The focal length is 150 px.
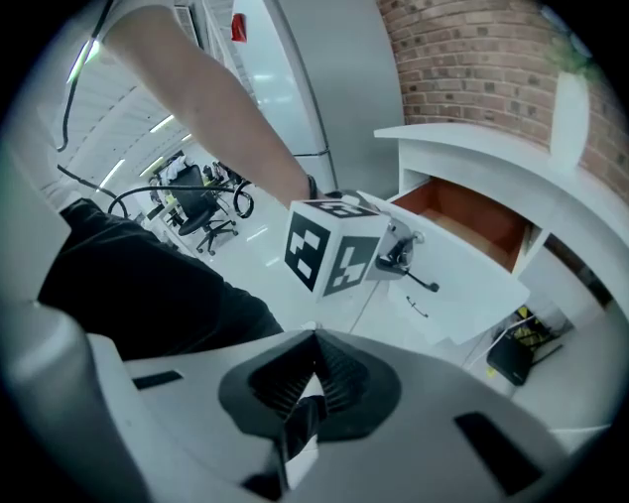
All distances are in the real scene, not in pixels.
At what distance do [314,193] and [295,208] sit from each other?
0.07 meters

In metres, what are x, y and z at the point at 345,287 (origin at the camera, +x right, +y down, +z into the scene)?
(0.027, 0.031, 0.126)

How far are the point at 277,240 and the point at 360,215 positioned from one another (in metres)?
1.46

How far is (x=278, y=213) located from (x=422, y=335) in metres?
1.88

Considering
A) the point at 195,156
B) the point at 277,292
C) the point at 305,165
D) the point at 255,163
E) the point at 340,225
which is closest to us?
the point at 340,225

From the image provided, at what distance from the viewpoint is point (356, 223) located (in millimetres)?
94

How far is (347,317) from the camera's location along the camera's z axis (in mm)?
759

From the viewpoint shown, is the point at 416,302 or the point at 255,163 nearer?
the point at 255,163

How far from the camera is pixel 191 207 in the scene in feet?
5.10

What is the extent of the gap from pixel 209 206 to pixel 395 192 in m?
2.00

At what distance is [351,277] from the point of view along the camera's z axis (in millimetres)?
124

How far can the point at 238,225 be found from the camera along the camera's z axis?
2052mm

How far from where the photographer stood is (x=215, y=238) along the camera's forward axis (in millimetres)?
2027

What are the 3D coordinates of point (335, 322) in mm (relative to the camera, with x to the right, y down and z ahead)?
(116, 390, 768)

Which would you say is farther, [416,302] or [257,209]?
[257,209]

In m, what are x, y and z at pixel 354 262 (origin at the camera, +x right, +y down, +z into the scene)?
(0.031, 0.009, 0.115)

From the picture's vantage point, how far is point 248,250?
1.54m

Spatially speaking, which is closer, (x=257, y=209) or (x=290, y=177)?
(x=290, y=177)

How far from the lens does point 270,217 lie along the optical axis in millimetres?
1890

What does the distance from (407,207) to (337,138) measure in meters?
0.37

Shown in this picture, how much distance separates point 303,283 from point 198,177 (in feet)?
7.68

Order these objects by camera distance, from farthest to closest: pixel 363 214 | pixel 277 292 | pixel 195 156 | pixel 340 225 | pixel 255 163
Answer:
pixel 195 156 → pixel 277 292 → pixel 255 163 → pixel 363 214 → pixel 340 225

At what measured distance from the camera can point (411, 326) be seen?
60.2 cm
